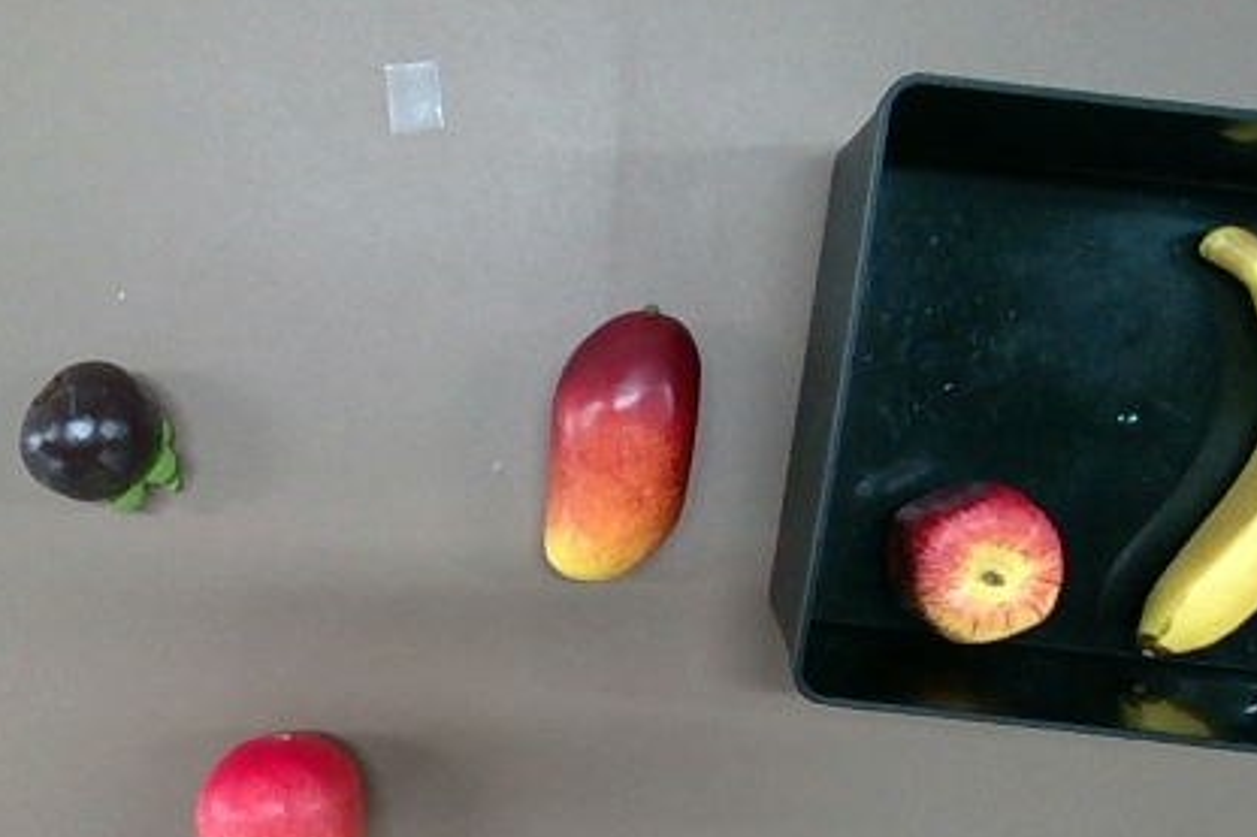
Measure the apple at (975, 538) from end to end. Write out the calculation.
Real span ≈ 7.0 cm
Opposite edges: (975, 481), (975, 642)
Apparent span = 642 − 481 = 161 px
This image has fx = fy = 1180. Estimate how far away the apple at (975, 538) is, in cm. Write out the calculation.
Depth = focal length × real span ÷ apparent span = 1180 × 7.0 ÷ 161 = 51.3 cm
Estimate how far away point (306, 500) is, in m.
0.559
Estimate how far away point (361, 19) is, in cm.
52.0
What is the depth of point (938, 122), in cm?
47.8
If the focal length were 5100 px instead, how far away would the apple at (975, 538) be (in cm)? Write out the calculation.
Depth = focal length × real span ÷ apparent span = 5100 × 7.0 ÷ 161 = 221.7 cm
